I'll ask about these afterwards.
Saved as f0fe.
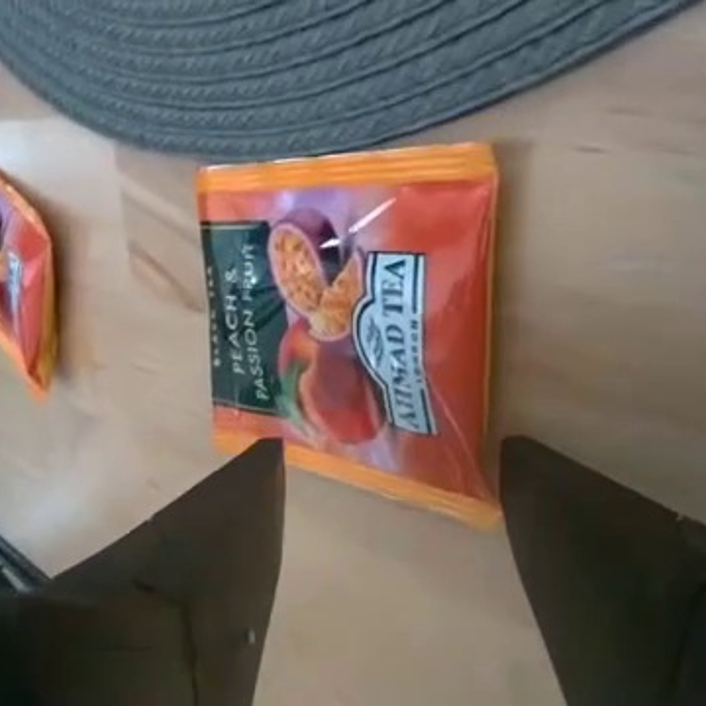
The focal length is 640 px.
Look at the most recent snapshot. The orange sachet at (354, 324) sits 0.026 m from the gripper's fingertips.
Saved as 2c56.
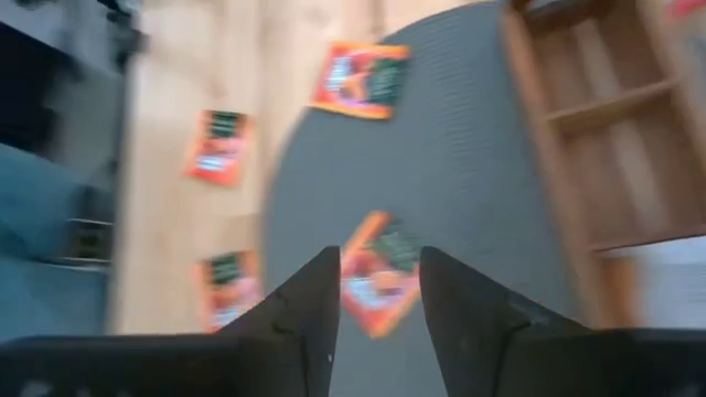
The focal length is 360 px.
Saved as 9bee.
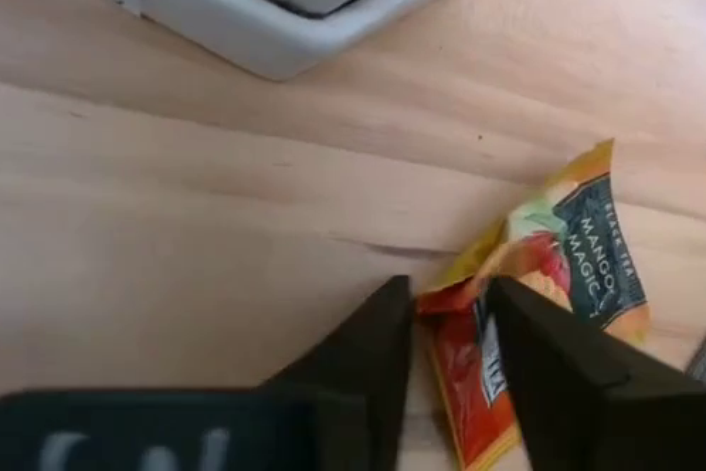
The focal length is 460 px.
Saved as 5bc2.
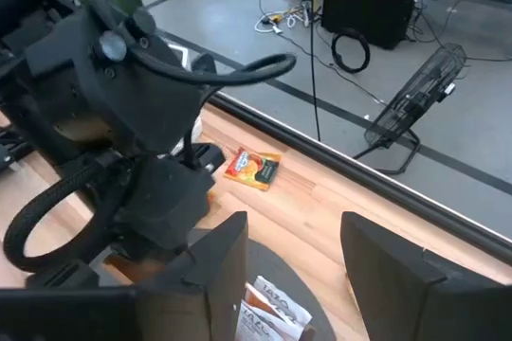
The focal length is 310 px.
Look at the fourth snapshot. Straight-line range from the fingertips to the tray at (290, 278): 0.301 m.
